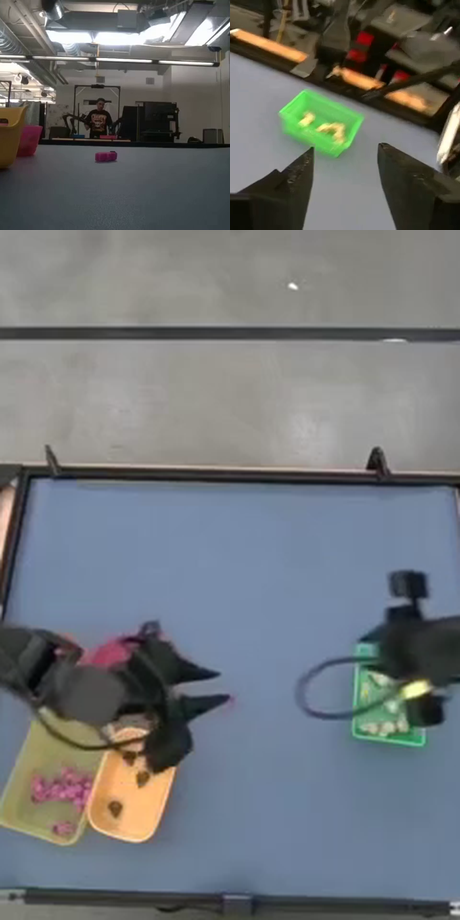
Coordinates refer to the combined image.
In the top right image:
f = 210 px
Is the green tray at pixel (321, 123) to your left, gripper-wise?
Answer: yes
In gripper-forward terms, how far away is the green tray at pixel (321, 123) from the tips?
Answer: 36.8 centimeters or so.
